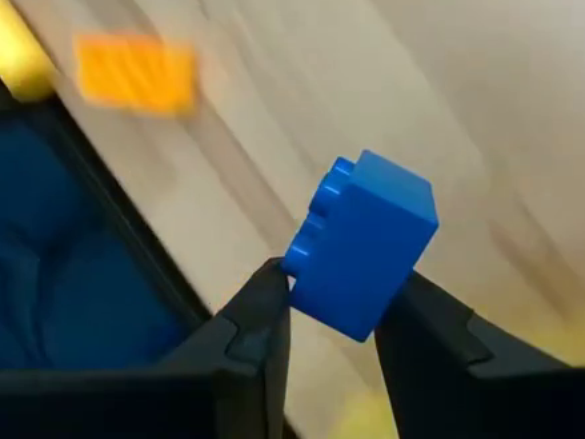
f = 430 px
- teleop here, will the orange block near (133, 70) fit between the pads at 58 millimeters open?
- Yes
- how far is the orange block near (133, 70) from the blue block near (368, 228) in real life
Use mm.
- 179 millimeters
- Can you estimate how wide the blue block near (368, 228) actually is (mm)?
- 23 millimeters
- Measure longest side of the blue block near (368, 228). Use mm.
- 39 millimeters
